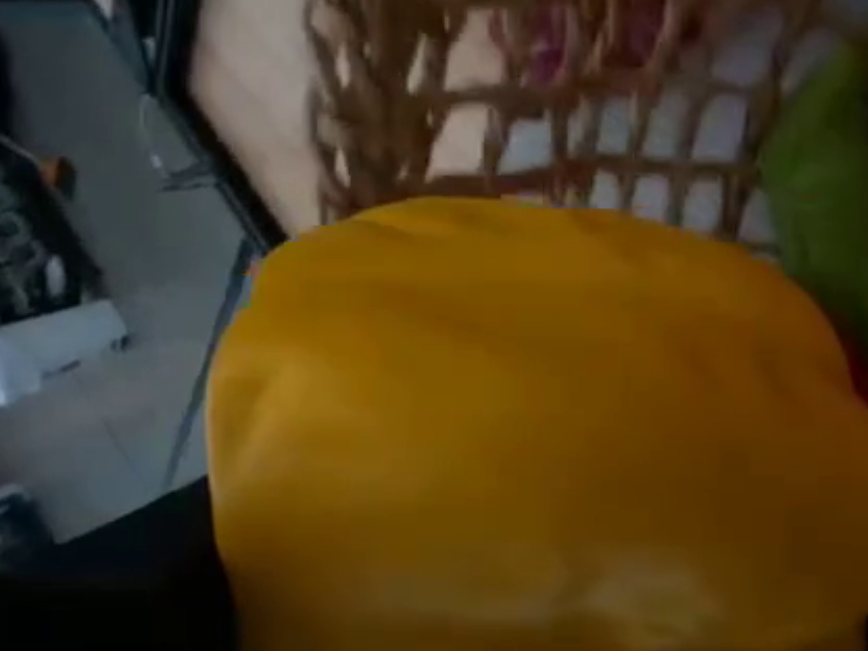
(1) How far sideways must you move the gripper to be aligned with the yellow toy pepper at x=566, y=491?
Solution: 0.6 centimetres left.
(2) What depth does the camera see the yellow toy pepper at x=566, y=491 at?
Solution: 6.2 centimetres.
